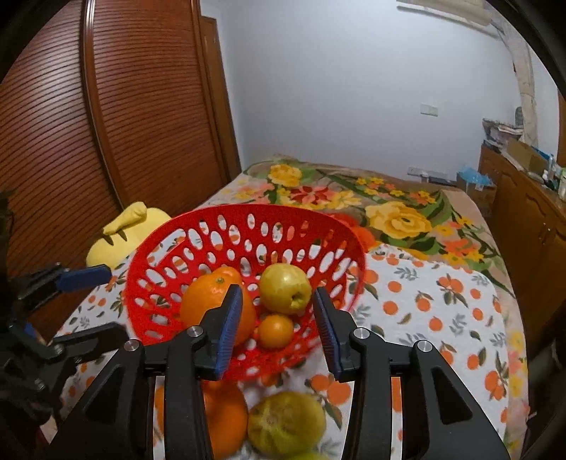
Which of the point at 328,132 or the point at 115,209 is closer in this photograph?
the point at 115,209

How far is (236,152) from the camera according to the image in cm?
217.8

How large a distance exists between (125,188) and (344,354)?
0.972m

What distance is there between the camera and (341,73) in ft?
4.756

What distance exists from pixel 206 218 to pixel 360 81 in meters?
1.902

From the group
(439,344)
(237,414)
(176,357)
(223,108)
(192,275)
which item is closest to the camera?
(176,357)

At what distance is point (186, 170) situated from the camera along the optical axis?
1059mm

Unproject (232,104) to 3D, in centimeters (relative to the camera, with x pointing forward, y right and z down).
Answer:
(201.8, -48.3, -139.7)

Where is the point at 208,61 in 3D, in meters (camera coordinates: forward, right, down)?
(0.932, -0.405, -1.020)

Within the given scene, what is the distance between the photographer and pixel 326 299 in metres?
0.105

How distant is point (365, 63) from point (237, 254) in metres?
1.954

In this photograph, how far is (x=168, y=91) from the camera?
2.633ft

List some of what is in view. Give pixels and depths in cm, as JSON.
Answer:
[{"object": "small orange", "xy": [276, 331], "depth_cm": 20.4}, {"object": "yellow-green fruit", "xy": [285, 288], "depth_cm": 21.8}, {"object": "red slotted basket", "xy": [248, 211], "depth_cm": 30.3}]

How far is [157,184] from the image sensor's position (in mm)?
899

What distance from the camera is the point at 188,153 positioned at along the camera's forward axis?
103.9 cm

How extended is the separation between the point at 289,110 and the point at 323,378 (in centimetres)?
214.9

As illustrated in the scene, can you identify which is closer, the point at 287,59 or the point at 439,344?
the point at 439,344

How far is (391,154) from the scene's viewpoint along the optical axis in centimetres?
171.9
